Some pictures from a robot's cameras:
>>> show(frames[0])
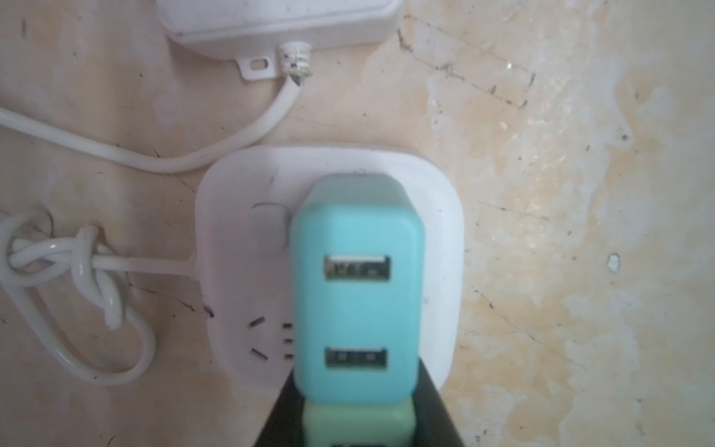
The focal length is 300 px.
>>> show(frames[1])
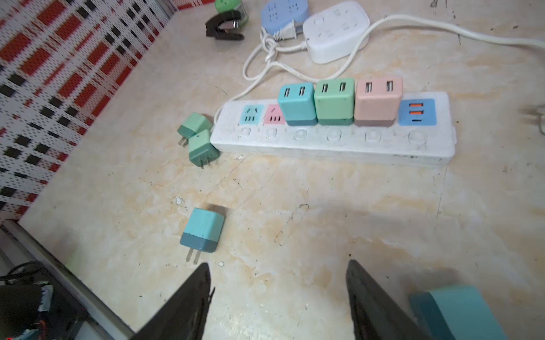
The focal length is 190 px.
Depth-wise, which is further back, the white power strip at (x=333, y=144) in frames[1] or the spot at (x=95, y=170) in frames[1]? the spot at (x=95, y=170) in frames[1]
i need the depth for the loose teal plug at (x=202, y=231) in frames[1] 0.24m
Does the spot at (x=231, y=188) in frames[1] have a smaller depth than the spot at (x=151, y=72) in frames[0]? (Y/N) N
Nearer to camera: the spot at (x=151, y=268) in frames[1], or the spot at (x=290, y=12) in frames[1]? the spot at (x=151, y=268) in frames[1]
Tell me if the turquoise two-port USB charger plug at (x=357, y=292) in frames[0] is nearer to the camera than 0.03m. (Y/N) N
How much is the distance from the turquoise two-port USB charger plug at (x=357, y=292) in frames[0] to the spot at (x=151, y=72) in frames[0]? 0.13m
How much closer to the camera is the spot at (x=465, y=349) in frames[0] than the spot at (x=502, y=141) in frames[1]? 0.05m
